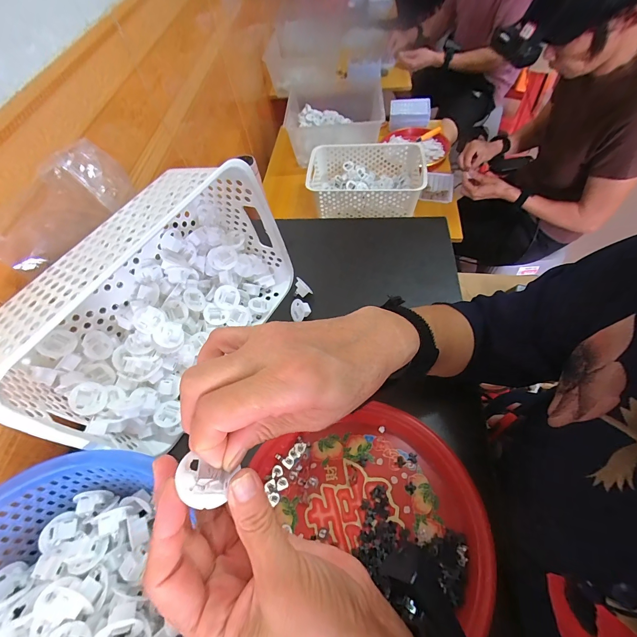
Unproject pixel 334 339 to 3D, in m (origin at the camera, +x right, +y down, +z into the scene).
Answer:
(0.009, 0.012, 0.183)

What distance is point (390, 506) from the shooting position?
1.056 ft

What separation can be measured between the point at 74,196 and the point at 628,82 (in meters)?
1.017

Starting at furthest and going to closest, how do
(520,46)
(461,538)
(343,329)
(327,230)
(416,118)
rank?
1. (416,118)
2. (520,46)
3. (327,230)
4. (461,538)
5. (343,329)

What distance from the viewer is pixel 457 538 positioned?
0.303 metres

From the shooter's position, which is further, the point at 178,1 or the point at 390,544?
the point at 178,1

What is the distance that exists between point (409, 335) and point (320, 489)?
0.218 meters

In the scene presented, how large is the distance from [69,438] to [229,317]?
0.690ft

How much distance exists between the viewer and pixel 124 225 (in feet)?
1.037

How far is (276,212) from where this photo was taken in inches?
39.99

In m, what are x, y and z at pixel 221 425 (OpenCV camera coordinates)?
(-0.046, 0.051, 0.147)

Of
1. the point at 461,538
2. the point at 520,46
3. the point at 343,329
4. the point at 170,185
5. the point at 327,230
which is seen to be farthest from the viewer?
the point at 520,46

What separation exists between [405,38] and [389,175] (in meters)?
1.102

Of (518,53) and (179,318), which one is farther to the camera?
(518,53)

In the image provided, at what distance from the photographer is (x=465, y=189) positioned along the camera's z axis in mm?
912

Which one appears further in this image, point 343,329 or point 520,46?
point 520,46

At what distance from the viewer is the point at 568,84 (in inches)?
28.22

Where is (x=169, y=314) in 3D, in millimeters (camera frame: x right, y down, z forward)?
(-190, -5, 398)

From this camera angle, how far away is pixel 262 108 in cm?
131.7

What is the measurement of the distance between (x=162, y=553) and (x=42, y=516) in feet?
0.832

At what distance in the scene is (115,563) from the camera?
0.922 feet

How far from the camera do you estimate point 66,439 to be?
0.877 ft

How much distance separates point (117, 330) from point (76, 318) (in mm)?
45
